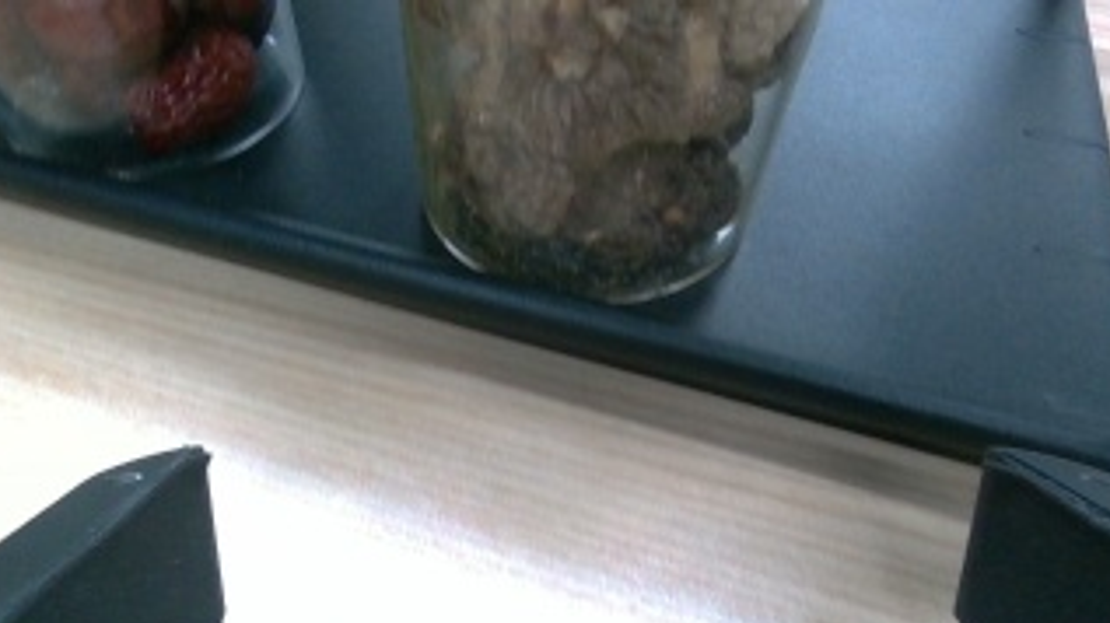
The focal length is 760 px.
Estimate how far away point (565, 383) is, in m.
0.136
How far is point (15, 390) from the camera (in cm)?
13.2
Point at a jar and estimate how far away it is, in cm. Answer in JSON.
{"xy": [600, 103], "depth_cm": 11.1}
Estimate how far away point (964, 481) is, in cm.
12.7
